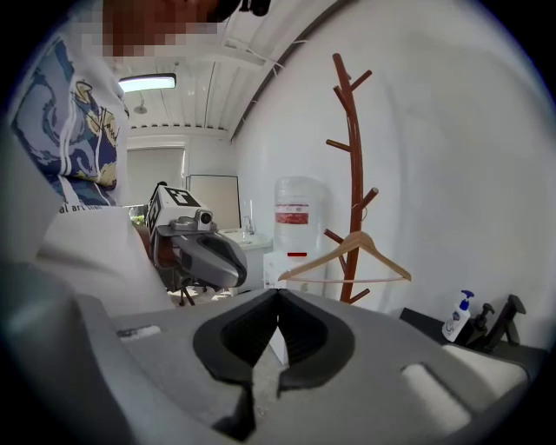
Query: Give the 3D distance separating the point at 210,186 and the point at 224,285.
Result: approx. 103.0 inches
Query: How much distance separates the camera from the point at 187,231?
Result: approx. 6.5 inches
Query: how far away is the point at 369,196 from the point at 349,133
Result: approx. 8.1 inches
Query: Which is more close to camera, the point at 349,133 or the point at 397,177?
Result: the point at 349,133
Query: How far into the scene is the point at 224,285, counting from the camera?
Result: approx. 5.1 inches
Query: Along the optical axis, what's the offset from the point at 264,199 to the point at 210,186?
Result: approx. 34.3 inches
